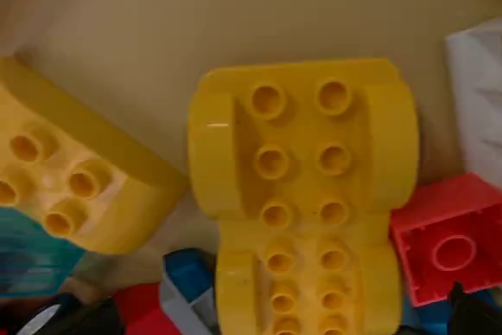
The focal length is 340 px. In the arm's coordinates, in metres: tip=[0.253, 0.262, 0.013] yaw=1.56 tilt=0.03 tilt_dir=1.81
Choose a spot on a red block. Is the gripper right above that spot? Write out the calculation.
Red block: pixel (454, 244)
Spot straight below the gripper: (284, 281)
Gap right in the image ≈ 0.055 m
Gap up in the image ≈ 0.010 m
Image right, in the arm's axes = (cos(yaw), sin(yaw)) = (cos(1.56), sin(1.56)) = (0.011, 1.000)
Image up, in the arm's axes = (-sin(yaw), cos(yaw)) = (-1.000, 0.011)
Move = gap right · image right + gap up · image up = 0.055 · (0.011, 1.000) + 0.010 · (-1.000, 0.011) = (-0.009, 0.055) m
Target = tip + move = (0.253, 0.262) + (-0.009, 0.055) = (0.244, 0.317) m
Distance to move = √((-0.009)² + 0.055²) = 0.056 m
Lined up (within 0.02 m)? 0.056 ≥ 0.02, so no
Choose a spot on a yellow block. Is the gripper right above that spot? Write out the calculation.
Yellow block: pixel (79, 171)
Spot straight below the gripper: (284, 281)
Gap right in the image ≈ -0.055 m
Gap up in the image ≈ 0.038 m
Image right, in the arm's axes = (cos(yaw), sin(yaw)) = (cos(1.56), sin(1.56)) = (0.011, 1.000)
Image up, in the arm's axes = (-sin(yaw), cos(yaw)) = (-1.000, 0.011)
Move = gap right · image right + gap up · image up = -0.055 · (0.011, 1.000) + 0.038 · (-1.000, 0.011) = (-0.039, -0.055) m
Target = tip + move = (0.253, 0.262) + (-0.039, -0.055) = (0.214, 0.207) m
Distance to move = √((-0.039)² + (-0.055)²) = 0.067 m
Lined up (within 0.02 m)? 0.067 ≥ 0.02, so no
